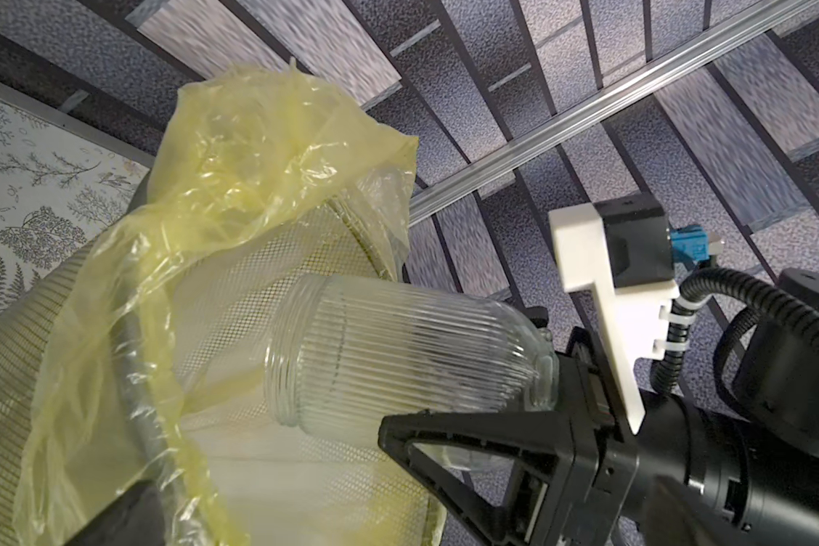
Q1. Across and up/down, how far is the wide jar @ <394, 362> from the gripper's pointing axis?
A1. Left: 0.1 cm, down: 7.5 cm

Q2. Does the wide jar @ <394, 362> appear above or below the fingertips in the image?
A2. Above

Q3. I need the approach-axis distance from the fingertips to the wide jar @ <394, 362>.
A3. Approx. 11.8 cm

